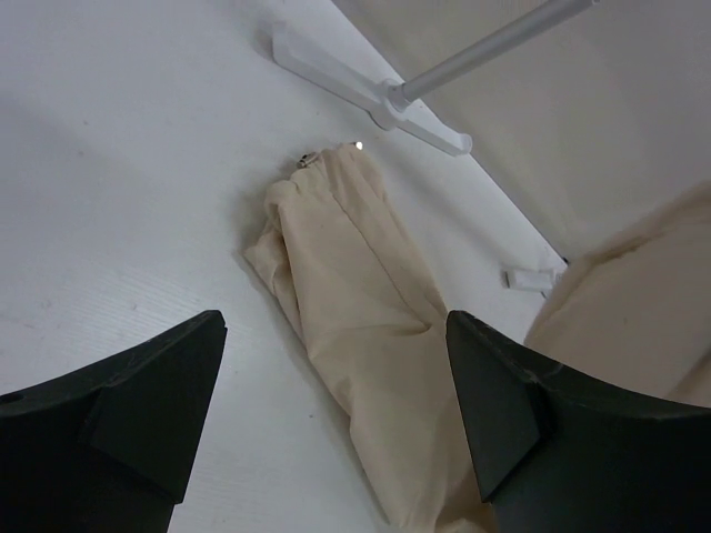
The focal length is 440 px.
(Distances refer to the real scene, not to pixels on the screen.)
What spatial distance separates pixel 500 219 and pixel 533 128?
15.8cm

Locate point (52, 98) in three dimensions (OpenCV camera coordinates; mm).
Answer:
(-207, -118, 291)

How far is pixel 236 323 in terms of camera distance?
0.357m

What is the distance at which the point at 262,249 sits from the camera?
375 millimetres

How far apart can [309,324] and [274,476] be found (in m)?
0.128

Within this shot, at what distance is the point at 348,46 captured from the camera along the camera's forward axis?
0.541 meters

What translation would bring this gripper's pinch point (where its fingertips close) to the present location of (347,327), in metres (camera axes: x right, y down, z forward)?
(-0.005, 0.035, 0.262)

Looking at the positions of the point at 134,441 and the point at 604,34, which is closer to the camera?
the point at 134,441

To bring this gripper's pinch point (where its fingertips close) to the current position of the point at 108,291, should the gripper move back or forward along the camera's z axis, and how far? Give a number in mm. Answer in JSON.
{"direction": "forward", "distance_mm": 144}

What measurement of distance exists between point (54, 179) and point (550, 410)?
0.324 metres

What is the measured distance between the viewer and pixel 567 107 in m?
0.635

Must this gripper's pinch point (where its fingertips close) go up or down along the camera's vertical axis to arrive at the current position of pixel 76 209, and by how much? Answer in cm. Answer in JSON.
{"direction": "up", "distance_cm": 5.9}

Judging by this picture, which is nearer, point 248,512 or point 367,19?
point 248,512

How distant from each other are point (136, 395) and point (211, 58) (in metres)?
0.383

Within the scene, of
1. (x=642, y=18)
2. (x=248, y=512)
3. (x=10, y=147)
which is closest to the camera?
(x=10, y=147)

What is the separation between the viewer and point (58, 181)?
11.20 inches

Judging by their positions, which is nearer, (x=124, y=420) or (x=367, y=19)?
(x=124, y=420)

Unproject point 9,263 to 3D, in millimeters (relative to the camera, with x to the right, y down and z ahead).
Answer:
(-210, -5, 258)

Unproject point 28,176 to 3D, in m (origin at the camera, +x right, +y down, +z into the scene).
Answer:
(-0.210, -0.062, 0.273)

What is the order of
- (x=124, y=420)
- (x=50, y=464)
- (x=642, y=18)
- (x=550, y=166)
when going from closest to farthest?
1. (x=50, y=464)
2. (x=124, y=420)
3. (x=642, y=18)
4. (x=550, y=166)

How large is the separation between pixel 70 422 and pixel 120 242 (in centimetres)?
27.1

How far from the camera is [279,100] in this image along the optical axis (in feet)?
1.439

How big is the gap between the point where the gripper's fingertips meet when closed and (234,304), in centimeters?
23.0

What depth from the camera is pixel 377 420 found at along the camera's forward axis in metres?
0.398

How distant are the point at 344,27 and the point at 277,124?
0.682ft

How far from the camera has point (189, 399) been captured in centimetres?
11.6

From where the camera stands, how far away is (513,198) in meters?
0.812
